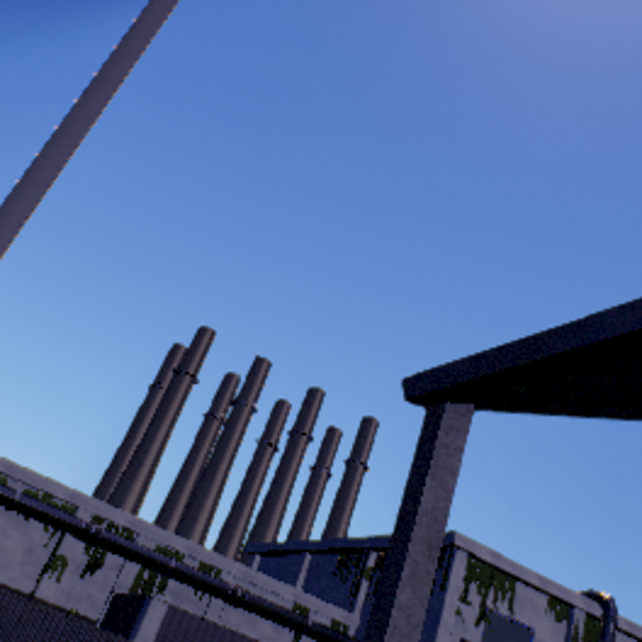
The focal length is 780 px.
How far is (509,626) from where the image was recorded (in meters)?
51.3

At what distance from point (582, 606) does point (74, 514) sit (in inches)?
1280

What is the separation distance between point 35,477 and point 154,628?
39.5 ft

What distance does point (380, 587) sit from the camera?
5.56 m

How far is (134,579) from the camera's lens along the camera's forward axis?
5091cm

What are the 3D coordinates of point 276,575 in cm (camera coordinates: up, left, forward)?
(-2086, 345, 7123)

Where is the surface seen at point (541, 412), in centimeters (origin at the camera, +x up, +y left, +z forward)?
(-71, -184, 652)

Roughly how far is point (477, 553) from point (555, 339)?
4805cm

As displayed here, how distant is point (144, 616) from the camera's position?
42.8 metres

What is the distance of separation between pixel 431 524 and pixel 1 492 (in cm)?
4622

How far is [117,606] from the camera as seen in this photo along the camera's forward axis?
4814cm

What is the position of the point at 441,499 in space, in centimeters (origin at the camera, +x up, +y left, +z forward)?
(-120, -87, 569)

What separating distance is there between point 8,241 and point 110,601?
160 feet

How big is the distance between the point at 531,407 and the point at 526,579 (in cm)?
4894

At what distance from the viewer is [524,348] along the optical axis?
5055 mm

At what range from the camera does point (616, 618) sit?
173 ft

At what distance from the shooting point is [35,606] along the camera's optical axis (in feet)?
105

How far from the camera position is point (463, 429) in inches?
233
